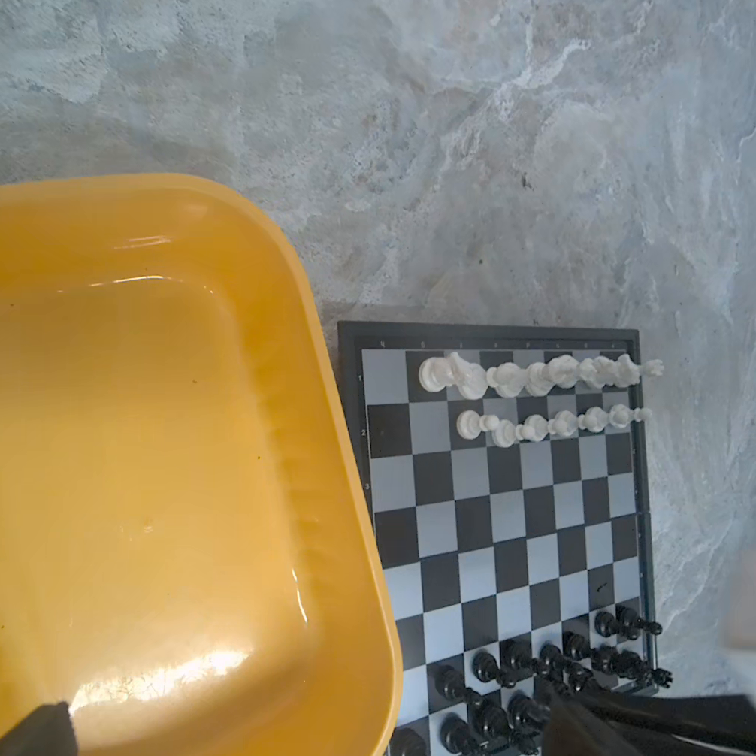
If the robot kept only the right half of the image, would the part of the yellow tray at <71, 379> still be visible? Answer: No.
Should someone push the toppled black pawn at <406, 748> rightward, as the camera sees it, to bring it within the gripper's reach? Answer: No.
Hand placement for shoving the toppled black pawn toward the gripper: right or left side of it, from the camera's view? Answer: Right.
